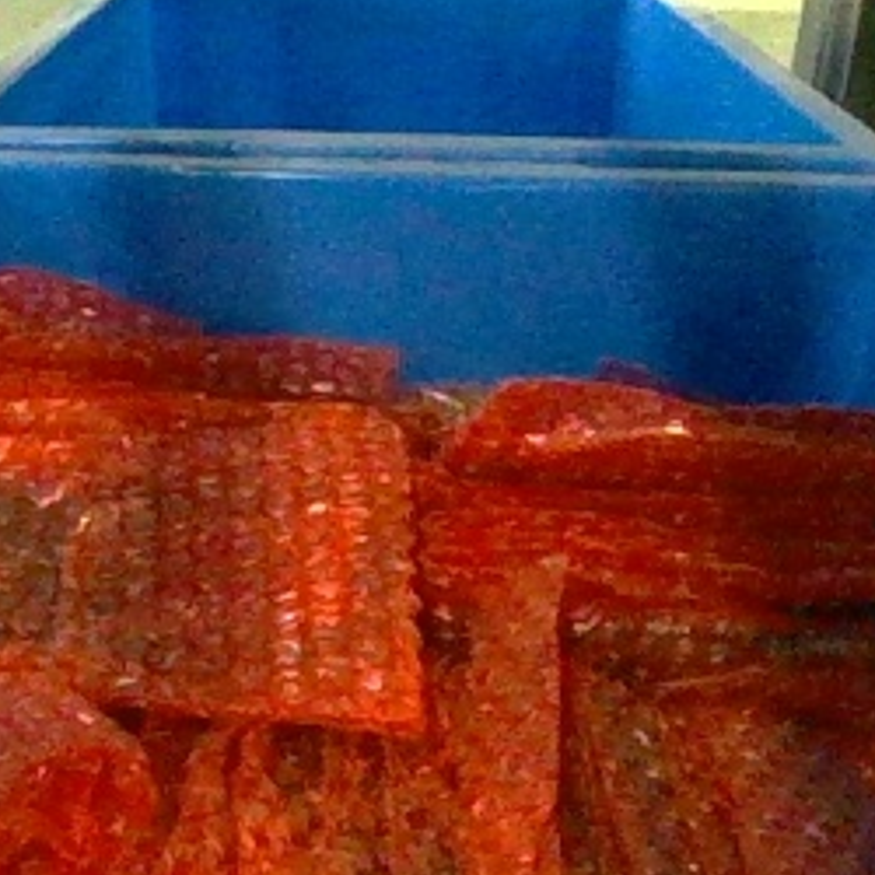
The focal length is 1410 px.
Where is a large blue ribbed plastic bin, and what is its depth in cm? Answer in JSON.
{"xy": [246, 64], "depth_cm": 92.5}
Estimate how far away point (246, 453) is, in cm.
39.8
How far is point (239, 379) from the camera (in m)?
0.447
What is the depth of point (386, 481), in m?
0.387
